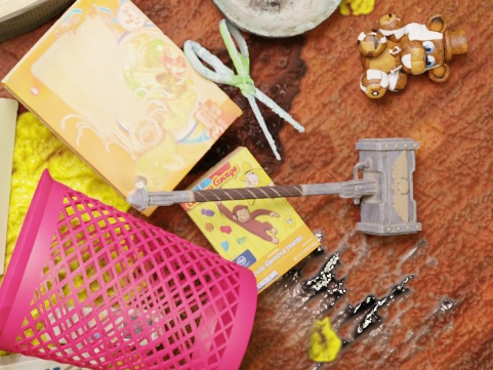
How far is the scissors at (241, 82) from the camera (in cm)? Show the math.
Opposite edges: (199, 43), (276, 158)
Physical size across the view ≈ 14.0 cm
Size in the image = √((276 - 199)² + (158 - 43)²) = 138 px
Focal length ≈ 940 px
Distance from the camera = focal length × physical size / size in the image = 940 × 14.0 / 138 = 95.4 cm
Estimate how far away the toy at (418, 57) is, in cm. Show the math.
Opposite edges: (358, 50), (467, 50)
Physical size across the view ≈ 11.4 cm
Size in the image = 467 - 358 = 109 px
Distance from the camera = focal length × physical size / size in the image = 940 × 11.4 / 109 = 98.3 cm
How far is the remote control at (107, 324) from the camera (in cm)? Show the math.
Opposite edges: (49, 325), (163, 327)
Physical size across the view ≈ 11.9 cm
Size in the image = √((163 - 49)² + (327 - 325)²) = 114 px
Distance from the camera = focal length × physical size / size in the image = 940 × 11.9 / 114 = 98.1 cm
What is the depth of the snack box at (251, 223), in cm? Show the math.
Opposite edges: (208, 170), (288, 270)
Physical size across the view ≈ 13.4 cm
Size in the image = √((288 - 208)² + (270 - 170)²) = 128 px
Distance from the camera = focal length × physical size / size in the image = 940 × 13.4 / 128 = 98.4 cm
